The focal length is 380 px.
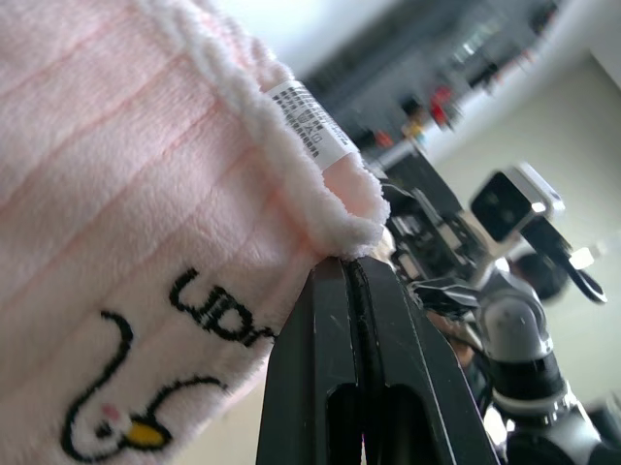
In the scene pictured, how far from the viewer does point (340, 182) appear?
0.10 m

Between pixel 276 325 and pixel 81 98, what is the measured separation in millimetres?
68

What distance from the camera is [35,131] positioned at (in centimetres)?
7.8

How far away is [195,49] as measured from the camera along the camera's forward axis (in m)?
0.09

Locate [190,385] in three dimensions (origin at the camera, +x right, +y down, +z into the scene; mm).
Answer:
(-26, 34, 84)

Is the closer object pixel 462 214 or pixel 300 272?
pixel 300 272

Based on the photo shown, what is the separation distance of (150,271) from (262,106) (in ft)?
0.16

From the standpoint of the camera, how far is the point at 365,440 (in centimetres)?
6.1

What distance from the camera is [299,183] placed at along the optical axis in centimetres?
9.0

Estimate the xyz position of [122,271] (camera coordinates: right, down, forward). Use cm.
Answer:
(-4.0, 0.8, 8.1)

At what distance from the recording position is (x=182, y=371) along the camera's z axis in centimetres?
8.4

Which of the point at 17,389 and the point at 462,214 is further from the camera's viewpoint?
the point at 462,214

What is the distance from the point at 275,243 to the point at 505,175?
22.7 centimetres

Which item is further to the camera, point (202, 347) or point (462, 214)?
point (462, 214)

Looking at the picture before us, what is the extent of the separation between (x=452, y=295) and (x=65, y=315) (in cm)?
20.6

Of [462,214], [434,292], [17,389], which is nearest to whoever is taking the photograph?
[17,389]

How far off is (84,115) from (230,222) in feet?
0.13

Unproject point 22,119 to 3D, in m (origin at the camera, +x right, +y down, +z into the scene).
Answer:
(-0.059, -0.024, 0.077)

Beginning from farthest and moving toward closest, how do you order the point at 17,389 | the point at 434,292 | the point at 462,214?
the point at 462,214
the point at 434,292
the point at 17,389

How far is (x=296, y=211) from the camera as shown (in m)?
0.09

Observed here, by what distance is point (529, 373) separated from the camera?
0.33m

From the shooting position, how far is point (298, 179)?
9.1 centimetres

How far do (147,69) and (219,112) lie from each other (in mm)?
19
